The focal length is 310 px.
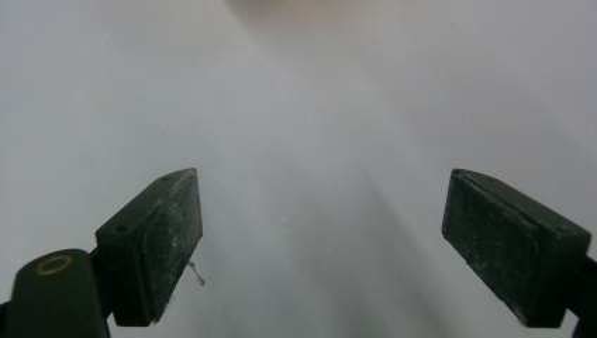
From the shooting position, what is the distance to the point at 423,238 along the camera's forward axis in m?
0.128

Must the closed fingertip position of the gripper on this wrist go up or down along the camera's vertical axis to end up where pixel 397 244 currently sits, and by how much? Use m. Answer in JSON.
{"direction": "down", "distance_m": 0.025}

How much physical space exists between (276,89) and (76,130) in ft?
0.331

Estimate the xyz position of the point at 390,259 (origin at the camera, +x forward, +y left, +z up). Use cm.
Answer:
(12.7, -3.8, -3.8)

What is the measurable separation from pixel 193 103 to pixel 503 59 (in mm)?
152

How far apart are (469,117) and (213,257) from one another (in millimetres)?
131

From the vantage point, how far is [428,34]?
0.152m

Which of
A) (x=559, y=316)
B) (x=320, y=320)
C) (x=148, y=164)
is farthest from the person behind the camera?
(x=148, y=164)

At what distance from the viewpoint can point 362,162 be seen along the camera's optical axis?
13.8cm

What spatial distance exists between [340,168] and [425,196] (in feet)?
0.128

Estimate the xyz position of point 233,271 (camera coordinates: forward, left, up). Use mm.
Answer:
(129, 27, -43)

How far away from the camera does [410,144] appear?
139 mm

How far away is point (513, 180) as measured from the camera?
13.2 centimetres

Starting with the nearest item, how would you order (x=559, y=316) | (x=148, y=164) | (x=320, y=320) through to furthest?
(x=559, y=316) → (x=320, y=320) → (x=148, y=164)

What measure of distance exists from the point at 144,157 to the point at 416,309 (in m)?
0.137

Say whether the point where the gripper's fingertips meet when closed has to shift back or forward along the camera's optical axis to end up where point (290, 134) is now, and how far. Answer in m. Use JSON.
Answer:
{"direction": "forward", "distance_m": 0.031}

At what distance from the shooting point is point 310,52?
0.153m

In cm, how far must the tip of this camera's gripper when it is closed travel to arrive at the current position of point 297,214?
2.7

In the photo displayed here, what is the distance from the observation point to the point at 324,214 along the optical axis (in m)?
0.133

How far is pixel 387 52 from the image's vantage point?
15.1 cm

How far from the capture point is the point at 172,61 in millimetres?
157

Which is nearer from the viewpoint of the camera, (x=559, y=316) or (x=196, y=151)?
(x=559, y=316)

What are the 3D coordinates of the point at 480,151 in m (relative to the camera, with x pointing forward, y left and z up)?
(0.136, -0.082, 0.008)

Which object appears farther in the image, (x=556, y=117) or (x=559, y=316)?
(x=556, y=117)

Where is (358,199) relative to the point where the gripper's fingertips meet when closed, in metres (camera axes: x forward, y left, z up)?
(0.021, -0.017, -0.007)

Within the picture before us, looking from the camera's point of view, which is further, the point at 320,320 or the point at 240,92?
the point at 240,92

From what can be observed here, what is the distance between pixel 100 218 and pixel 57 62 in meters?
0.090
